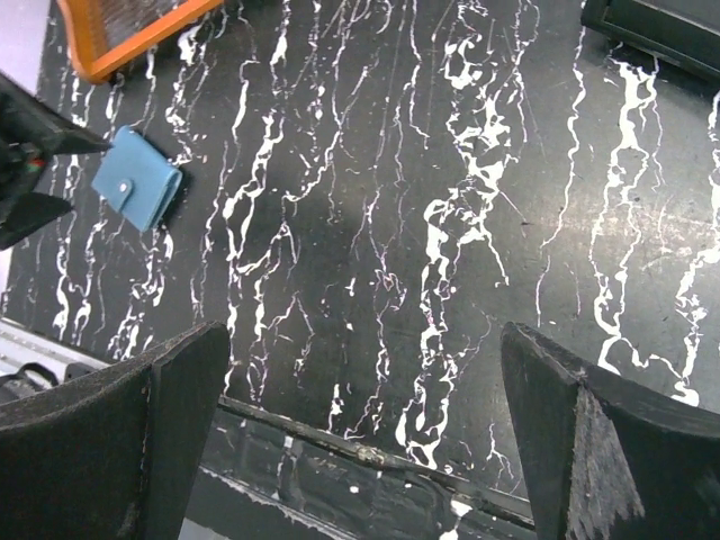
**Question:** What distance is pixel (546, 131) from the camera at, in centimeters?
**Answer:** I'd say 36.2cm.

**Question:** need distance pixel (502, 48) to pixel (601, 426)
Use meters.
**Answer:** Roughly 0.370m in a straight line.

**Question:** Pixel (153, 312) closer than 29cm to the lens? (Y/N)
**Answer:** N

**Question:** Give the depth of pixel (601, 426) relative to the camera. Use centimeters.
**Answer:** Roughly 7.9cm from the viewpoint.

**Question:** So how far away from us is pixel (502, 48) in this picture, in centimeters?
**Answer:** Roughly 38.1cm.

